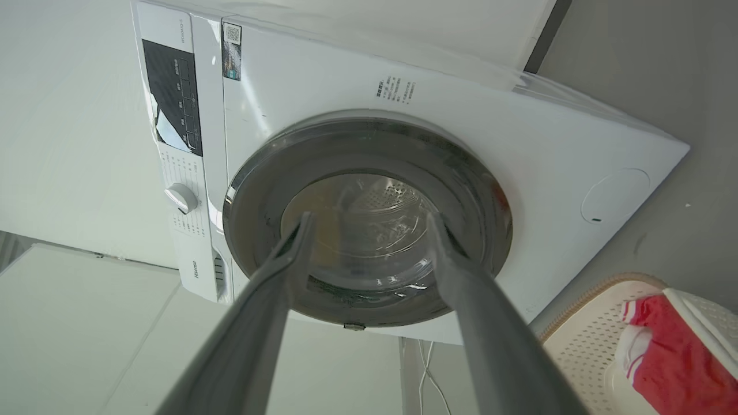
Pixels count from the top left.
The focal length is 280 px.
Of pixel (82, 49) and pixel (319, 191), the one nearer the lens is pixel (319, 191).
The Euclidean distance from pixel (381, 166) to pixel (143, 41) measures 35 cm.
Given pixel (562, 55) and pixel (381, 166), the farther one from the lens is pixel (562, 55).
The scene depth at pixel (143, 41) is 35 cm.
